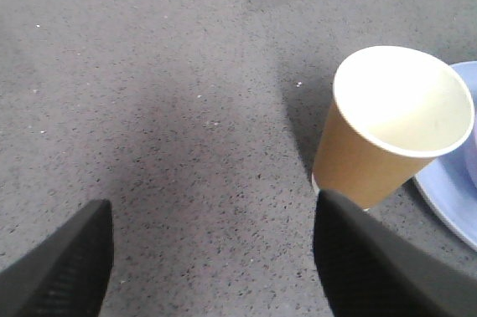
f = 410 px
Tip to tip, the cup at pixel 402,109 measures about 116 millimetres.
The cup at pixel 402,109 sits 311 millimetres from the camera.
